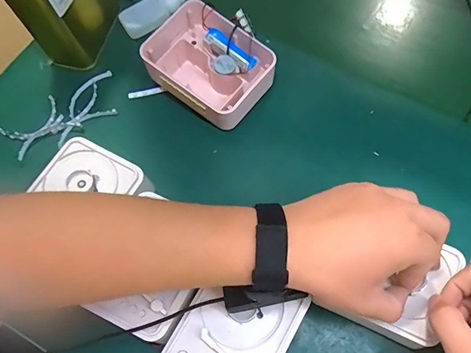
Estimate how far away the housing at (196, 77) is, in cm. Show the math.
Opposite edges: (155, 30), (258, 102)
True size ~ 14.6 cm
Size in pixels = sqrt((258 - 155)**2 + (102 - 30)**2) = 126 px
Focal length ~ 390 px
Depth = focal length * true size / size in pixels = 390 * 14.6 / 126 = 45.2 cm
